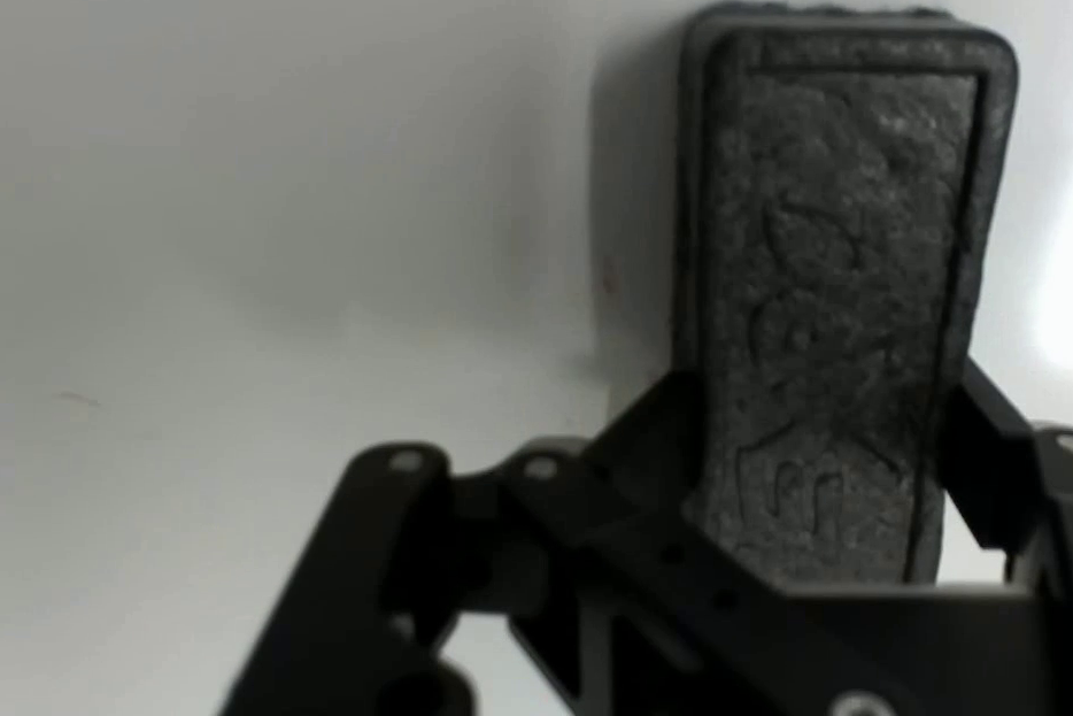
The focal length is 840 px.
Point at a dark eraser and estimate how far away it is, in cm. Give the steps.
Pixel: (847, 105)
Opposite edges: (677, 292), (976, 301)
Size in the image = √((976 - 677)² + (301 - 292)²) = 299 px
Physical size ≈ 5.0 cm
Depth = focal length · physical size / size in the image = 840 · 5.0 / 299 = 14.0 cm
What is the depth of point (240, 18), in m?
0.15
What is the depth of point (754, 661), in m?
0.08
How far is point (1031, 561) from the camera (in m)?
0.11
